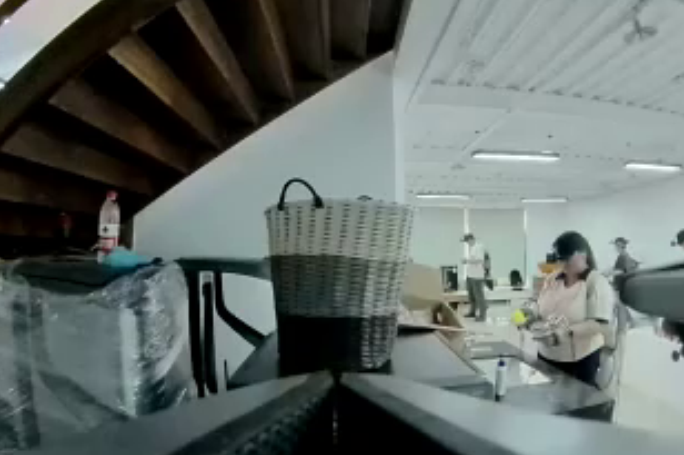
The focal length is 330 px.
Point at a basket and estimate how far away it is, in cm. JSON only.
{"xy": [336, 251], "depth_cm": 77.3}
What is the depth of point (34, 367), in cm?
63.9
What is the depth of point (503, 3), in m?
1.741
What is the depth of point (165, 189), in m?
2.128
